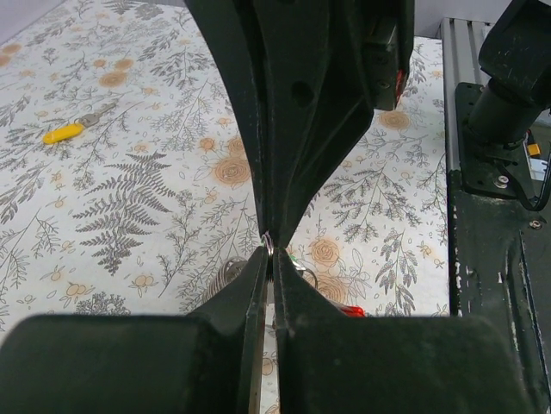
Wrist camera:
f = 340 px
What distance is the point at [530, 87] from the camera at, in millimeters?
around 300 mm
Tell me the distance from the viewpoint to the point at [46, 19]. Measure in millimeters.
around 596 mm
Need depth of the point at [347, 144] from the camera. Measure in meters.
around 0.161 m
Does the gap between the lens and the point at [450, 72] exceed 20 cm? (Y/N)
Y
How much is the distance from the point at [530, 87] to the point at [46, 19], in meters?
around 0.747 m
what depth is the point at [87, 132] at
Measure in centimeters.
around 41.6 cm
